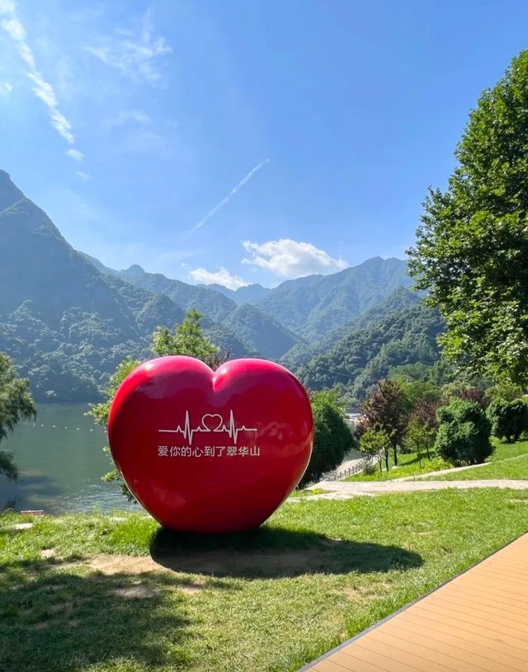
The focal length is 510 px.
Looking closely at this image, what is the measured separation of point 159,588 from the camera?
6168 millimetres

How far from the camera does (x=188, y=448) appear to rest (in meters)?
7.72

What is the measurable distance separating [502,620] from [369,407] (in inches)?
1544

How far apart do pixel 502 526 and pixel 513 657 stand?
5875 mm

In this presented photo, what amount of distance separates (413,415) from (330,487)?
32127mm

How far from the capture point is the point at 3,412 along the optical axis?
37.8 meters

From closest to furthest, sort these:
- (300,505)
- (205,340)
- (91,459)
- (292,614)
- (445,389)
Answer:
1. (292,614)
2. (300,505)
3. (205,340)
4. (91,459)
5. (445,389)

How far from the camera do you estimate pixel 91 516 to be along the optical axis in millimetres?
11000

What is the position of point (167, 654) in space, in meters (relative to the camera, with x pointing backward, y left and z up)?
(-4.34, 0.81, -2.70)

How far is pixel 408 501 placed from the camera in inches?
500

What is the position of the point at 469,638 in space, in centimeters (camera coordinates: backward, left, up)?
(-475, -190, -281)

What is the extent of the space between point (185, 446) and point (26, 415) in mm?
37226

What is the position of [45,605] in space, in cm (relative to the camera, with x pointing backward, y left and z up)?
(-557, 237, -293)

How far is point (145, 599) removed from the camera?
572 centimetres

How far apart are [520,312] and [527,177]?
4469mm

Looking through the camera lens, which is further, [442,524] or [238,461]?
[442,524]

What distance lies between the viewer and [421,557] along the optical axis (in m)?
7.69

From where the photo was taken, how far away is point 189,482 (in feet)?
25.3

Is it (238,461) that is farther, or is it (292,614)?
(238,461)

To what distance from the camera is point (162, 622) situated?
500 centimetres

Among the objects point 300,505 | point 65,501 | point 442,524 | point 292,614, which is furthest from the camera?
point 65,501

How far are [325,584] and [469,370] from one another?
13798mm

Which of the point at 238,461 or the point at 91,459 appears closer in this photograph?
the point at 238,461
